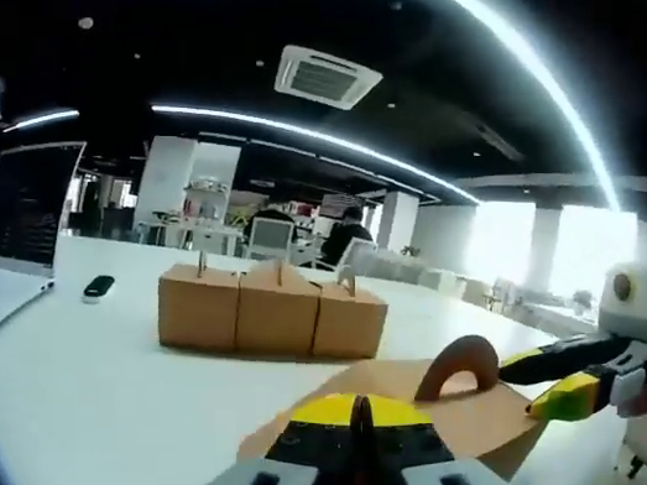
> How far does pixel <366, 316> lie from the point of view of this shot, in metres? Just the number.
0.333
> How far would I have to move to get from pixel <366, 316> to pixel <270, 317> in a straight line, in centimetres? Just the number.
12.7
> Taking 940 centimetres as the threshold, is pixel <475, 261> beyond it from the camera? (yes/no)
No.
